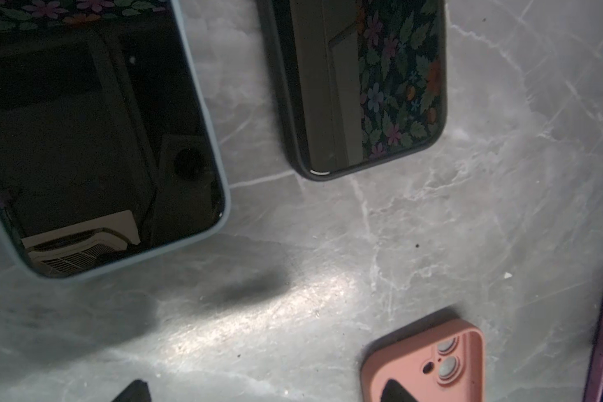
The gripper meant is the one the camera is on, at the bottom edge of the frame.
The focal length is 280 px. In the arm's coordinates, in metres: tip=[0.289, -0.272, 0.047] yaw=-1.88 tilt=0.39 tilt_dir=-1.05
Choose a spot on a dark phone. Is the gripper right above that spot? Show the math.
Dark phone: at (358, 83)
Where the gripper would land: (243, 341)
Gap right in the image ≈ 0.046 m
Gap up in the image ≈ 0.105 m
Image right, in the arm's axes = (cos(yaw), sin(yaw)) = (cos(-1.88), sin(-1.88)) = (-0.304, -0.953)
Image up, in the arm's axes = (-sin(yaw), cos(yaw)) = (0.953, -0.304)
Move = gap right · image right + gap up · image up = 0.046 · (-0.304, -0.953) + 0.105 · (0.953, -0.304) = (0.086, -0.076) m
Target = tip + move = (0.289, -0.272) + (0.086, -0.076) = (0.375, -0.348) m
Length of the move = √(0.086² + (-0.076)²) = 0.115 m
Lined up (within 0.02 m)? 0.115 ≥ 0.02, so no
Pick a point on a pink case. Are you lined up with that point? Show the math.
Pink case: at (444, 365)
Where the gripper would land: (243, 341)
Gap right in the image ≈ 0.124 m
Gap up in the image ≈ -0.034 m
Image right, in the arm's axes = (cos(yaw), sin(yaw)) = (cos(-1.88), sin(-1.88)) = (-0.304, -0.953)
Image up, in the arm's axes = (-sin(yaw), cos(yaw)) = (0.953, -0.304)
Move = gap right · image right + gap up · image up = 0.124 · (-0.304, -0.953) + (-0.034) · (0.953, -0.304) = (-0.070, -0.108) m
Target = tip + move = (0.289, -0.272) + (-0.070, -0.108) = (0.219, -0.380) m
Length of the move = √((-0.070)² + (-0.108)²) = 0.129 m
Lined up (within 0.02 m)? 0.129 ≥ 0.02, so no
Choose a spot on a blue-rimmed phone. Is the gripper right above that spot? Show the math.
Blue-rimmed phone: at (59, 138)
Where the gripper would land: (243, 341)
Gap right in the image ≈ -0.061 m
Gap up in the image ≈ 0.081 m
Image right, in the arm's axes = (cos(yaw), sin(yaw)) = (cos(-1.88), sin(-1.88)) = (-0.304, -0.953)
Image up, in the arm's axes = (-sin(yaw), cos(yaw)) = (0.953, -0.304)
Move = gap right · image right + gap up · image up = -0.061 · (-0.304, -0.953) + 0.081 · (0.953, -0.304) = (0.096, 0.034) m
Target = tip + move = (0.289, -0.272) + (0.096, 0.034) = (0.385, -0.238) m
Length of the move = √(0.096² + 0.034²) = 0.102 m
Lined up (within 0.02 m)? 0.102 ≥ 0.02, so no
